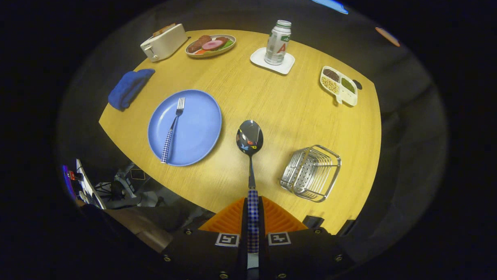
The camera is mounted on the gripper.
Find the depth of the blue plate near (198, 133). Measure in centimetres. 30.6 centimetres, roughly.
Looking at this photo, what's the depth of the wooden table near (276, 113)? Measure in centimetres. Looks like 33.0 centimetres.
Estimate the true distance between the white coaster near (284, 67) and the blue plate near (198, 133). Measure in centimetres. I get 35.6 centimetres.
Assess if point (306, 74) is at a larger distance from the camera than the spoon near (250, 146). Yes.
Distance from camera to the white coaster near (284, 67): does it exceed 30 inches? No.
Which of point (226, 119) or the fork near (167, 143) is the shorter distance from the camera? The fork near (167, 143) is closest.
